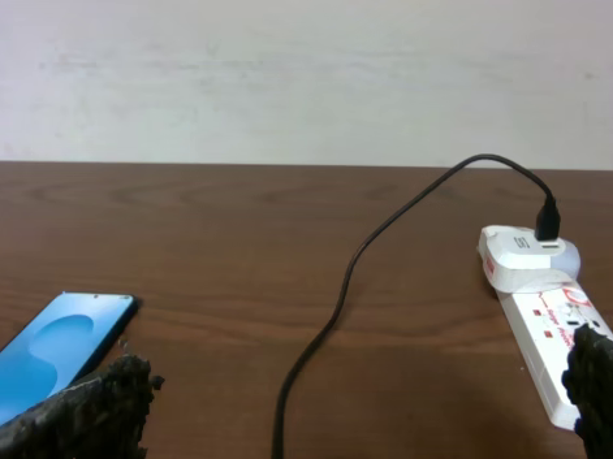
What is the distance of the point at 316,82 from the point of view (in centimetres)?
56.0

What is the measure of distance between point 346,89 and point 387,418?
425mm

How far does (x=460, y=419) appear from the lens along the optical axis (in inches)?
10.23

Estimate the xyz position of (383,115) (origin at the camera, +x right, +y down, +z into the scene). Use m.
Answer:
(0.106, -0.157, 0.570)

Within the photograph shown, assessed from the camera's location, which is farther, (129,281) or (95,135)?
(95,135)

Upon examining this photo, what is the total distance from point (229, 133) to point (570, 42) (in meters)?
0.46

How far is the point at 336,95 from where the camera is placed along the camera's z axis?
0.56m

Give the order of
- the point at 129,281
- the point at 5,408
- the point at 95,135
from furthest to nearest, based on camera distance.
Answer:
the point at 95,135 > the point at 129,281 > the point at 5,408

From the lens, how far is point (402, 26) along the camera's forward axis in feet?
1.67

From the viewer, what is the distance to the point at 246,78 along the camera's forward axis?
57.0 centimetres

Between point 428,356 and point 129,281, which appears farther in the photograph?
point 129,281

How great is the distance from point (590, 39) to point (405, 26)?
0.748 ft

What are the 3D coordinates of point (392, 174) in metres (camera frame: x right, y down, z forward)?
(0.121, -0.077, 0.583)

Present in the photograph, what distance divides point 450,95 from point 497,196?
5.85 inches

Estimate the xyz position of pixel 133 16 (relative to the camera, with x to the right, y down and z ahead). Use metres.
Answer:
(-0.218, -0.271, 0.551)

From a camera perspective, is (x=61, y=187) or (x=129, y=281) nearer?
(x=129, y=281)

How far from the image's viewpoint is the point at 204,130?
618mm

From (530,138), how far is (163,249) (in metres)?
0.49

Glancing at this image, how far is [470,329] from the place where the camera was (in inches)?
12.76

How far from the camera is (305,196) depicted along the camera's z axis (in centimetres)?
53.6

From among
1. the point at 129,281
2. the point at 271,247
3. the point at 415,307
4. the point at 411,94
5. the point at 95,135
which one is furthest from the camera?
the point at 95,135

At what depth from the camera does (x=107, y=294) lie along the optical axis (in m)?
0.38

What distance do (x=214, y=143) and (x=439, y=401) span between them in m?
0.48
